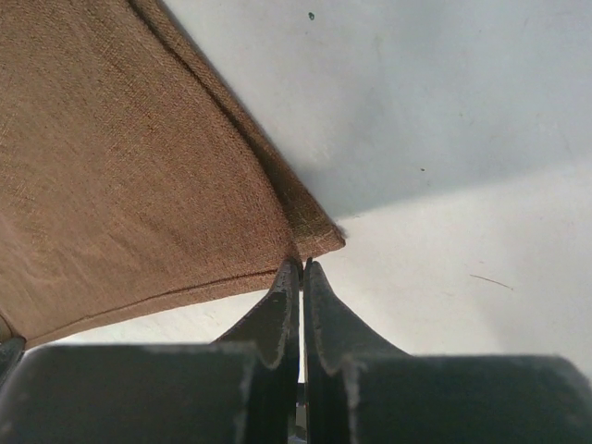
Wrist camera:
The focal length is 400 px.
How far off is the point at 230,238 from whoever took this picture?
Answer: 184 mm.
Camera-to-point at 72,261 range?
Answer: 279 mm.
Where along the depth axis is the point at 289,297, counting from the camera?
Answer: 106 mm.
So how far away from us is the point at 14,269 in this picture?
Answer: 348 mm.
Which of the two, the point at 143,180 or the point at 46,398, is further from the camera?
Answer: The point at 143,180.
